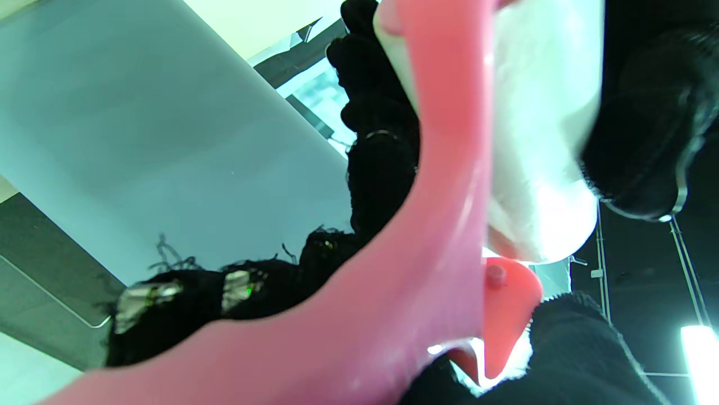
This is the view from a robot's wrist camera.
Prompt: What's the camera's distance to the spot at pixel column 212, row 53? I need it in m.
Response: 0.202 metres

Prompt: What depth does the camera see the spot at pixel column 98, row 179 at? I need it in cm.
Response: 16.5 centimetres

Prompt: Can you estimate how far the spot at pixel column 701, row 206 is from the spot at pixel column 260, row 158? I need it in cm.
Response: 331.1 centimetres

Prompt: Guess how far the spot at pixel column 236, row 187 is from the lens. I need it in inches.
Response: 7.8 inches

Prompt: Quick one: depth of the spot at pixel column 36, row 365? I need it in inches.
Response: 13.2 inches

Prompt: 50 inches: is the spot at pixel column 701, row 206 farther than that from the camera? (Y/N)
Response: Y

